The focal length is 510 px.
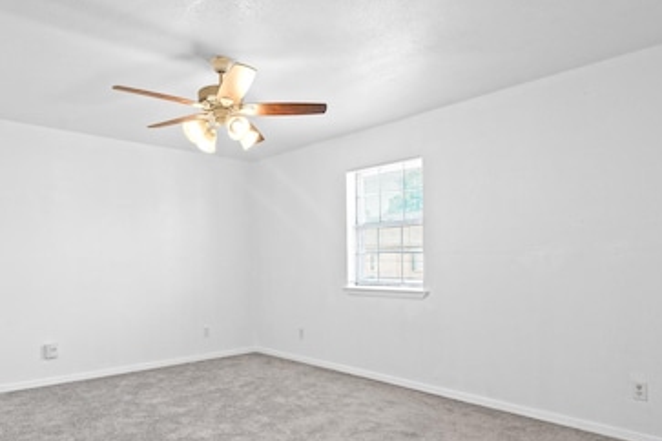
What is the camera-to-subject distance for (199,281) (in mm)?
5700

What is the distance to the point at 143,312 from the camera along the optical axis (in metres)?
5.15

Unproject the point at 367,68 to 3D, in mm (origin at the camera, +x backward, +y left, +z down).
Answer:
(-3529, -219, -992)

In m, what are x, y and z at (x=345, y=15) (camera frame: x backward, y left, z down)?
(-2.78, -0.06, -1.05)

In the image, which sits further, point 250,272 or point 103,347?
point 250,272

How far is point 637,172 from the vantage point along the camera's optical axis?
3.41m

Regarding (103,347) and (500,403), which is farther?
(103,347)

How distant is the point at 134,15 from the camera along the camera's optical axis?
2631 mm

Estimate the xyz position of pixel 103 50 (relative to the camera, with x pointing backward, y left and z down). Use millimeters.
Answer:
(-3025, 1377, -1013)

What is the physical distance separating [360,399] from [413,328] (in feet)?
2.75

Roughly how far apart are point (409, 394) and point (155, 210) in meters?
3.21

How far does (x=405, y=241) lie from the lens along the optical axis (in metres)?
4.84

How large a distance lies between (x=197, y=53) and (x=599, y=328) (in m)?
3.11

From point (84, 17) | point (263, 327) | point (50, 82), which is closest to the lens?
point (84, 17)

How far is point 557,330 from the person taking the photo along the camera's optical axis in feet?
12.1

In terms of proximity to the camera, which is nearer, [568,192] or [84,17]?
[84,17]

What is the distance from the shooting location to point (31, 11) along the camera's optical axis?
100 inches

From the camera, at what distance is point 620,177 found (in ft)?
11.4

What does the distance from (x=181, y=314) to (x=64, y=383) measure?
4.70 ft

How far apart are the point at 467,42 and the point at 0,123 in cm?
388

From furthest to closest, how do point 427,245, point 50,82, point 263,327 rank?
point 263,327 > point 427,245 > point 50,82

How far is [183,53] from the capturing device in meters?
3.11

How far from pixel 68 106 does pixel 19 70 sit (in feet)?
2.55
